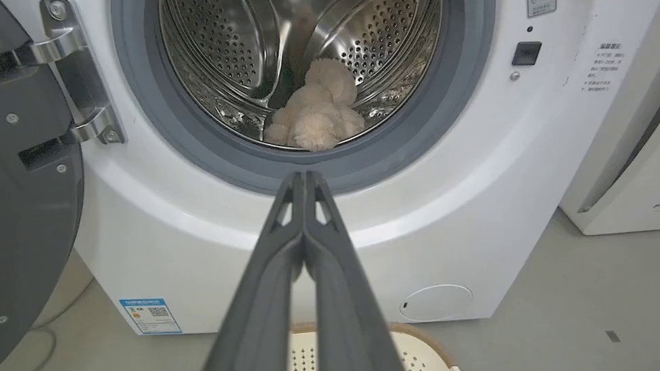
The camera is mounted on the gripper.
> Tell me whether the plush toy near x=318, y=110 is closer to the camera than the point at x=4, y=180. (yes/no)
No.
> Tell me whether the point at x=0, y=32 is closer to the camera than the point at x=378, y=228. (yes/no)
Yes.
> Tell me whether the point at x=435, y=275 is closer to the camera than the point at x=1, y=124. (yes/no)
No.
> Tell me whether the point at x=521, y=288 is closer to the camera than the point at x=78, y=158. (yes/no)
No.
> Give an estimate of the distance between the point at x=521, y=288 and the plush toy near x=318, y=110.
0.535 meters.
> So how far is the point at x=378, y=228 from the point at x=0, y=32?
0.410 meters.
